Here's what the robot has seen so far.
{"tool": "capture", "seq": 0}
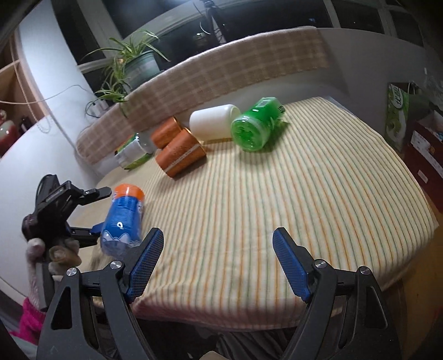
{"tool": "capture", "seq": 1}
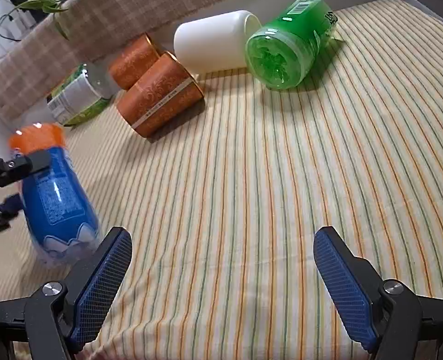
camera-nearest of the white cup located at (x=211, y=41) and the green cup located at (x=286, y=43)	the green cup
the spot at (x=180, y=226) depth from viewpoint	221 mm
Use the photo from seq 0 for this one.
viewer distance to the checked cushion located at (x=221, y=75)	371 mm
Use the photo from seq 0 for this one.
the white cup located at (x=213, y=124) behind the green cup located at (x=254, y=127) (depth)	76 mm
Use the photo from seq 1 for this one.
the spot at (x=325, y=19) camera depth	259 mm
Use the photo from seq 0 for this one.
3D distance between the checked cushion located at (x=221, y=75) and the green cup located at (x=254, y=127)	233 mm
